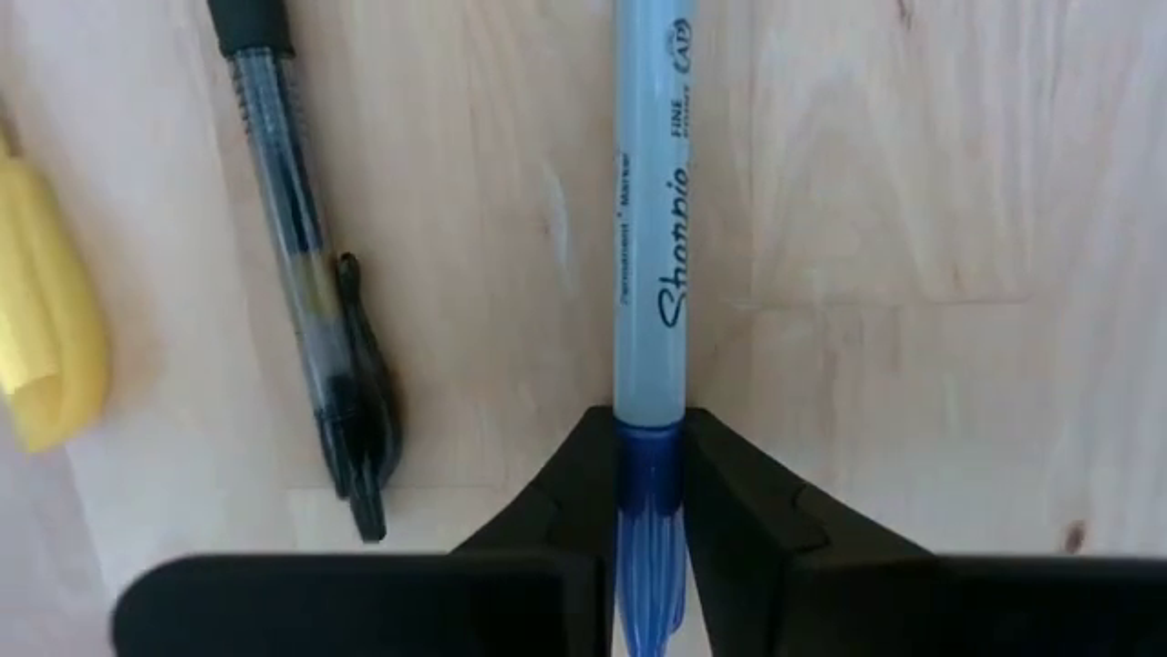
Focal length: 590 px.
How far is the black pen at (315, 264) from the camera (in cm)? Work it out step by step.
Real span ~ 1.2 cm
Edges: (282, 273), (353, 255)
Span in the image = sqrt((353 - 282)**2 + (273 - 255)**2) = 73 px
Depth = focal length * real span / span in the image = 590 * 1.2 / 73 = 9.7 cm
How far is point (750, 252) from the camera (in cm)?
10.1
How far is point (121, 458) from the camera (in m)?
0.13
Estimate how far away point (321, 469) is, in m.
0.12
